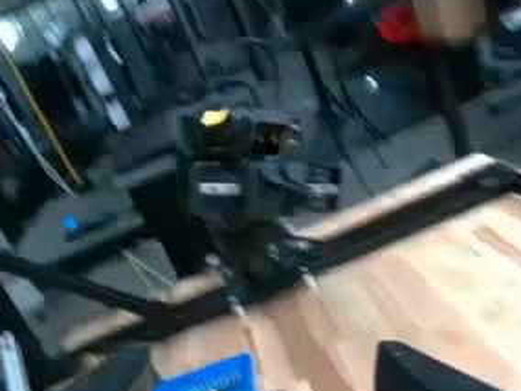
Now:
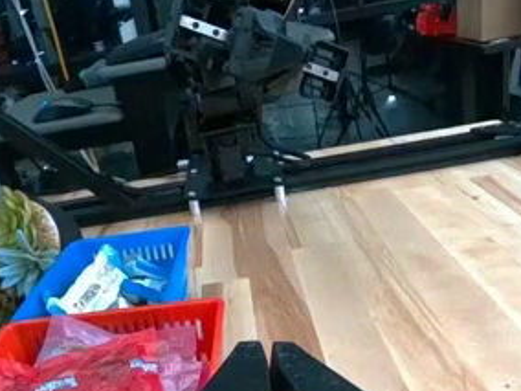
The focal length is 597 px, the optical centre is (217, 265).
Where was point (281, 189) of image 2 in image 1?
[310, 278]
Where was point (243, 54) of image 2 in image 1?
[257, 199]
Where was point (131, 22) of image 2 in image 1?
[116, 103]
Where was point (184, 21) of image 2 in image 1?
[202, 187]
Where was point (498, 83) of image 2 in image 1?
[472, 66]
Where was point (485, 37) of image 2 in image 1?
[448, 34]
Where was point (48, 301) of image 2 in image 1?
out of view
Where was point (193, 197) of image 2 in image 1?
[235, 302]
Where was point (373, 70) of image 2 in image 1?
[349, 80]
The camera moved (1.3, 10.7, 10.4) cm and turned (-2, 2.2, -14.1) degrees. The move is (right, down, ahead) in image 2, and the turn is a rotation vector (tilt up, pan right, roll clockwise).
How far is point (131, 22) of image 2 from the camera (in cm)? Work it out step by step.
Same point in image 1: (116, 103)
Lens distortion: small
With the camera's turn undone = (116, 103) rotated by (2, -2.2, 14.1) degrees = (137, 57)
Shift in y = 57 - 22 = 35 px
Pixels from centre = 57 - 265 = -208 px
Depth = (focal length * move down - pixels from centre * move ahead) / shift = (597 * 10.7 - (-208) * 10.4) / 35 = (6387.9 - (-2163.2)) / 35 = 8551.1 / 35 = 244.3 cm
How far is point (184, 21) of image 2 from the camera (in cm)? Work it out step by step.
Same point in image 1: (202, 187)
Lens distortion: small
With the camera's turn undone = (202, 187) rotated by (2, -2.2, 14.1) degrees = (201, 162)
Shift in y = 162 - 21 = 141 px
Pixels from centre = 162 - 265 = -103 px
Depth = (focal length * move down - pixels from centre * move ahead) / shift = (597 * 10.7 - (-103) * 10.4) / 141 = (6387.9 - (-1071.2)) / 141 = 7459.1 / 141 = 52.9 cm
